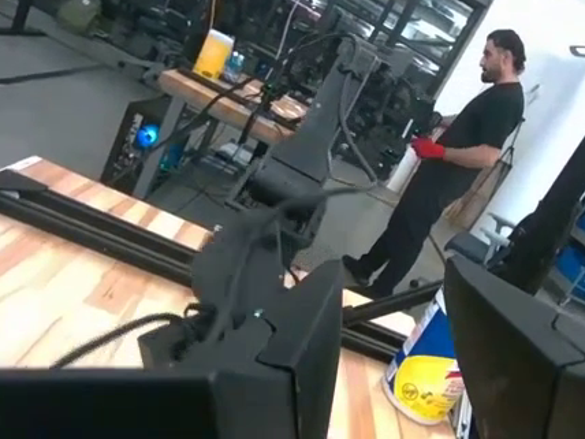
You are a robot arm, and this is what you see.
The photo places the dark sleeve at a depth of 2.3 metres.
The span of the dark sleeve from edge to edge is 0.2 metres.
